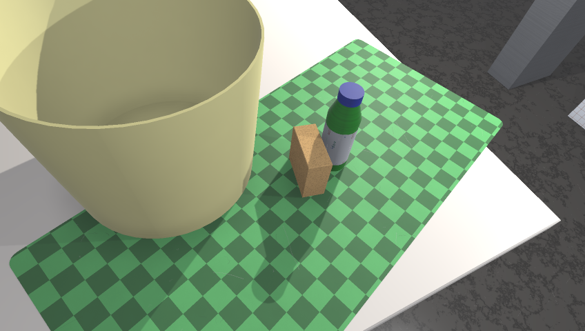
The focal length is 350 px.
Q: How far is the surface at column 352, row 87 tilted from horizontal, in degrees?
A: 0°
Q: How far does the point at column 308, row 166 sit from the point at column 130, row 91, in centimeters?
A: 28.9 centimetres
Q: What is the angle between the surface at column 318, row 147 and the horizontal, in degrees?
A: 0°
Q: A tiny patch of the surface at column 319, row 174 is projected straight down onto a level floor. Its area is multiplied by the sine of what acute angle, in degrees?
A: 0°
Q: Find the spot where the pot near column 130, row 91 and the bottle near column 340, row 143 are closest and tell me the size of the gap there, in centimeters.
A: 8.9 centimetres
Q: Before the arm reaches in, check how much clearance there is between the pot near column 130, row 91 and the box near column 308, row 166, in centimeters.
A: 4.9 centimetres
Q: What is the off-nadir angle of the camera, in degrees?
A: 37°
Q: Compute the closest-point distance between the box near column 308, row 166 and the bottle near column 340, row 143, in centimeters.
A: 0.8 centimetres
